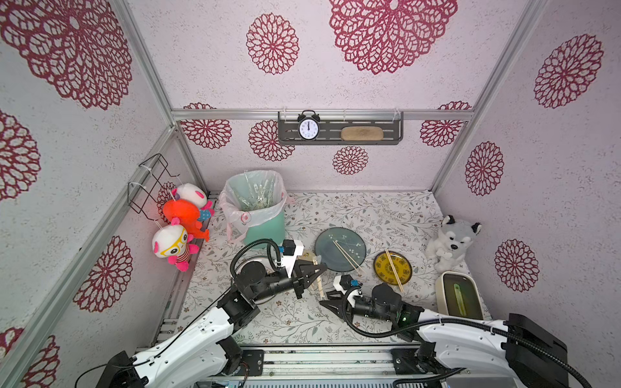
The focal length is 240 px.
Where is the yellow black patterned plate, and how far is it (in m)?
(383, 268), 0.963 m
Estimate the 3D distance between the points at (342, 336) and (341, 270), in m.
0.235
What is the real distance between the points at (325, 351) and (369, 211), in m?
0.644
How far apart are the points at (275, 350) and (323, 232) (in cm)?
48.8
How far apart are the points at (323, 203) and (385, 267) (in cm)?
42.5
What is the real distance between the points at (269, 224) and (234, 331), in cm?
36.8
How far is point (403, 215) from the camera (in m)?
1.148
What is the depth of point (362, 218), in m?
1.135
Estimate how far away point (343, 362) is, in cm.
77.0
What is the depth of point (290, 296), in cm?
89.8
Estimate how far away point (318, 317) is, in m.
0.850
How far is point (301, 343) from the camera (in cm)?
79.5
